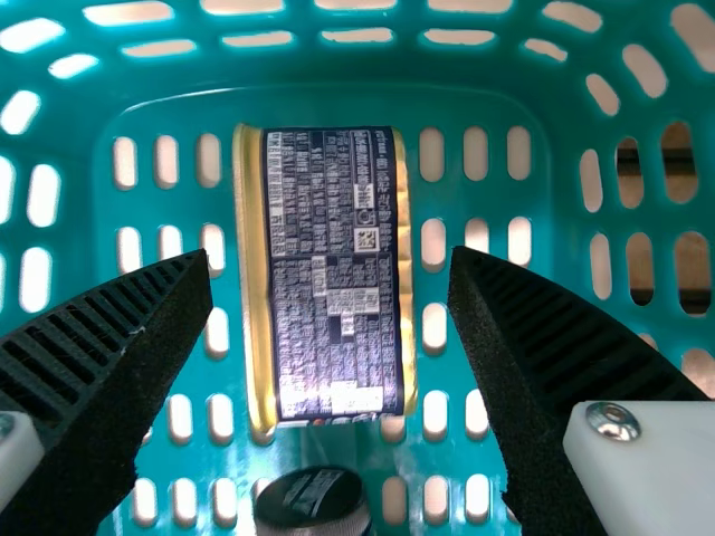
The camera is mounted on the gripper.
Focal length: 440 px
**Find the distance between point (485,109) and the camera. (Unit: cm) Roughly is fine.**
About 18 centimetres.

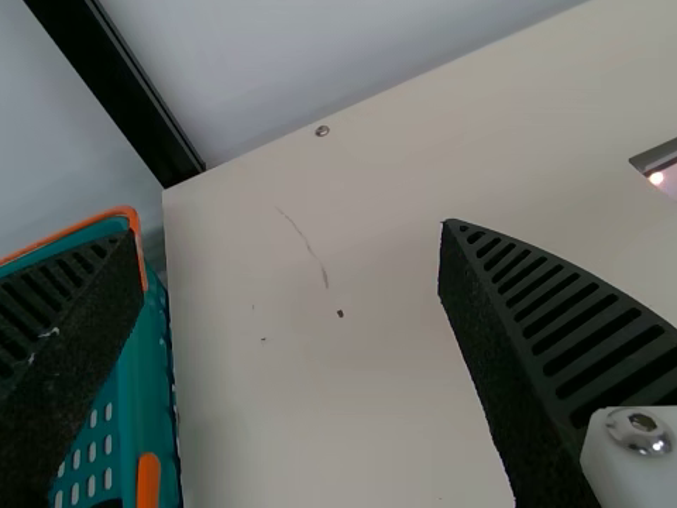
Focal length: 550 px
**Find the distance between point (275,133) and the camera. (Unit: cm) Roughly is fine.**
About 57 centimetres.

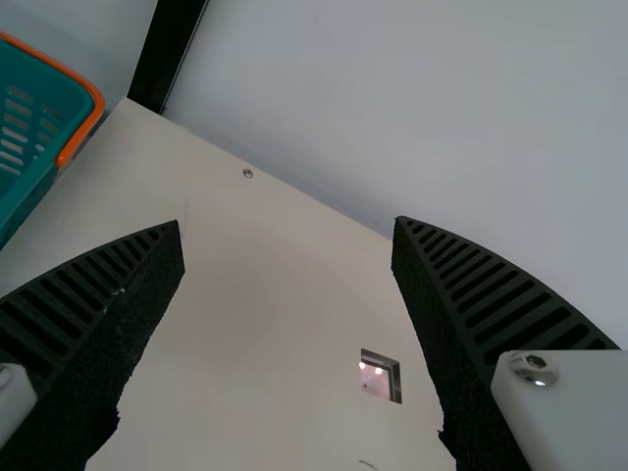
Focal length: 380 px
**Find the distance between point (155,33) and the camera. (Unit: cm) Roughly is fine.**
About 39 centimetres.

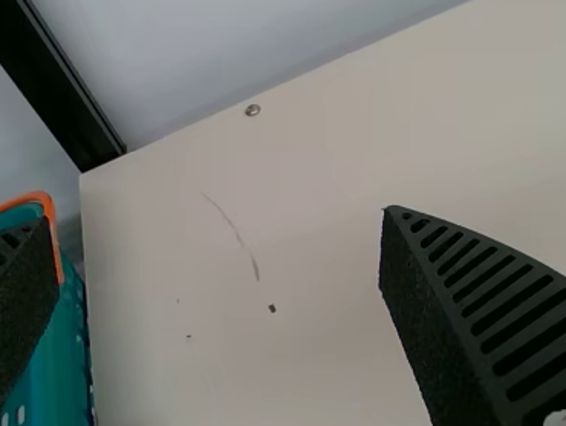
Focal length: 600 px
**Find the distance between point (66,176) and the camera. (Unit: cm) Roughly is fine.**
About 57 centimetres.

